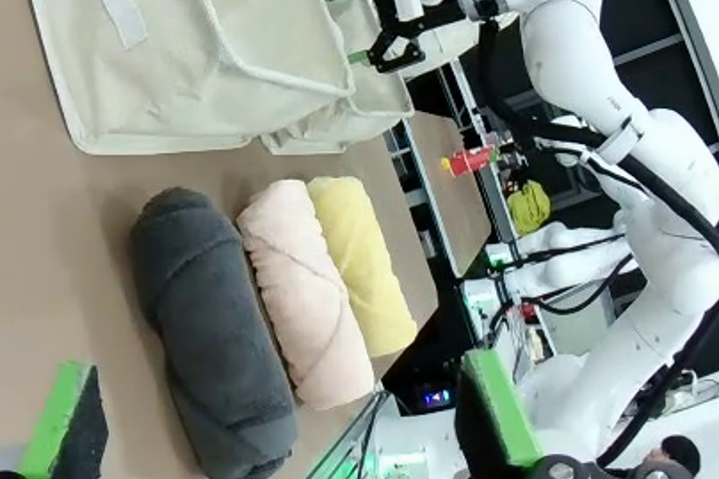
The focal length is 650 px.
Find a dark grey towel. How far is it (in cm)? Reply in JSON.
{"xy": [230, 389], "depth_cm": 41.4}
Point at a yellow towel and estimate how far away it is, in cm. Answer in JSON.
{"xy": [356, 246], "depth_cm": 73.2}
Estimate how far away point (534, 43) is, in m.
0.663
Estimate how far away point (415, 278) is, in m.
1.112
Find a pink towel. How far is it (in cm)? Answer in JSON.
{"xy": [301, 285], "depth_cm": 58.1}
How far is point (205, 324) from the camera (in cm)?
41.9
